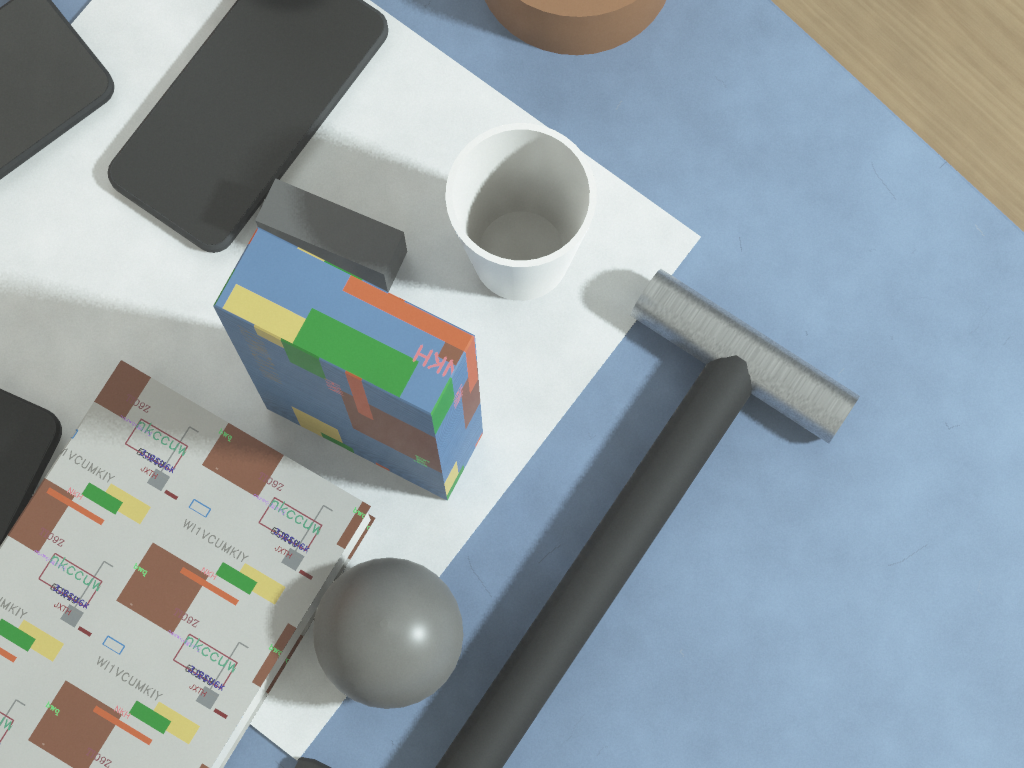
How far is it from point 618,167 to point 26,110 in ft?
0.942

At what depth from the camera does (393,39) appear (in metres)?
1.065

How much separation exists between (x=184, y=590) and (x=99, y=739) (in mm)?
75

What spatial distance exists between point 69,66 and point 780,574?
419 mm

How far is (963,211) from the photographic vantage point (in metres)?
1.046

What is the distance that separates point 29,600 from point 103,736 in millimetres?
70

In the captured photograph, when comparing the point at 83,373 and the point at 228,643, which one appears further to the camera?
the point at 83,373

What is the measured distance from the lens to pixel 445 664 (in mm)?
948

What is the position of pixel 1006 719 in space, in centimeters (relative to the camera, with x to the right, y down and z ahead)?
(22.6, 15.3, 99.0)

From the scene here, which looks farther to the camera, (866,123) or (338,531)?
(866,123)

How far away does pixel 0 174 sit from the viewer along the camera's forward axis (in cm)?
104.3

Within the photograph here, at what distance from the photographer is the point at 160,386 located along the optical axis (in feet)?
3.254

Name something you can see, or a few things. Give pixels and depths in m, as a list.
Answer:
- hammer (648, 499): 0.986 m
- box (354, 362): 0.836 m

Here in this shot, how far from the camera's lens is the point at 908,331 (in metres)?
1.032

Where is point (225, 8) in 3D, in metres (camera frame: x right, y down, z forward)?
(-0.141, -0.185, 1.069)

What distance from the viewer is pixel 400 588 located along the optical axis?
3.087 feet

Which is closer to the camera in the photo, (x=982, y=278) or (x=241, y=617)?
(x=241, y=617)

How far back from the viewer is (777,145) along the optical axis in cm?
105.4
